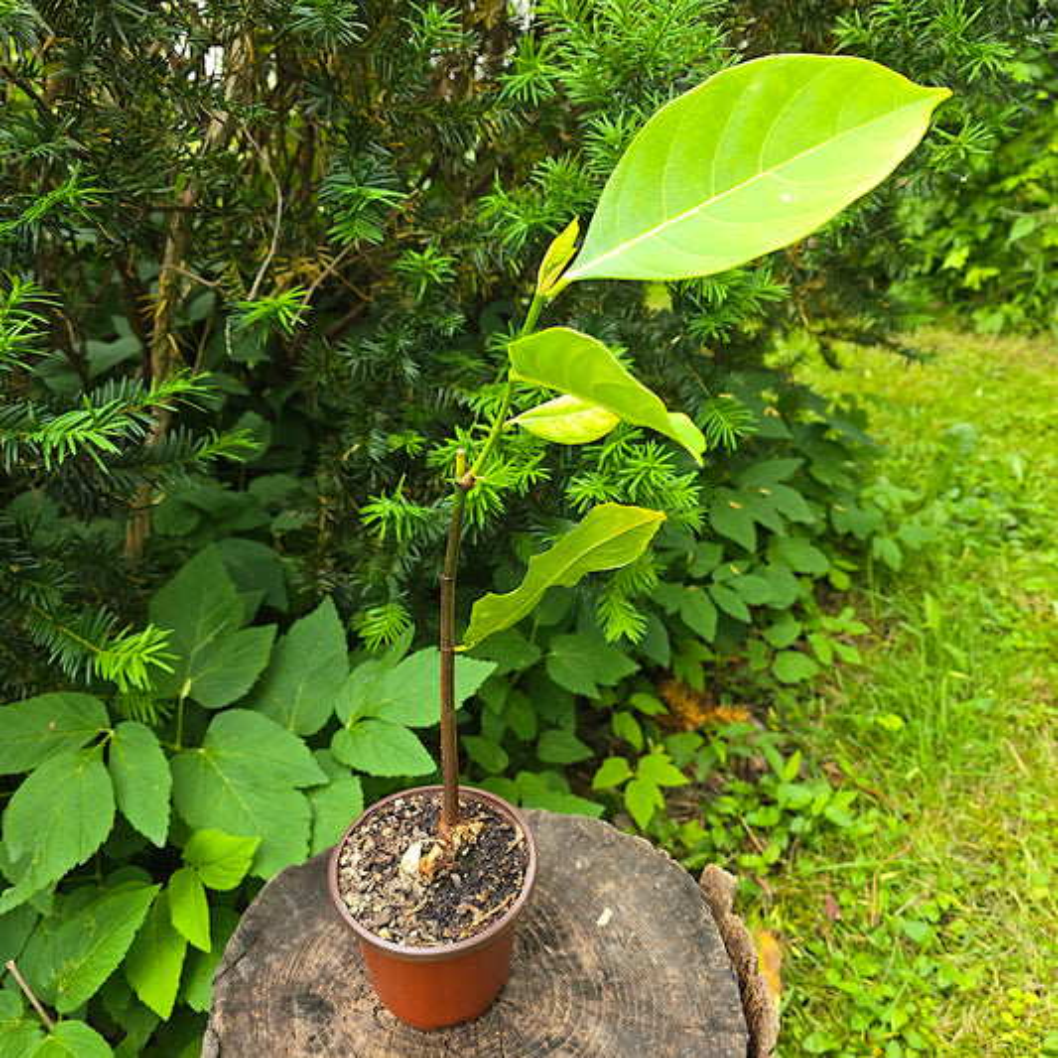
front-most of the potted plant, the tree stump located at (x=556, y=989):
The potted plant
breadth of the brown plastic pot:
89 millimetres
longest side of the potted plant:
390 millimetres
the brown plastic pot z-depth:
651 millimetres
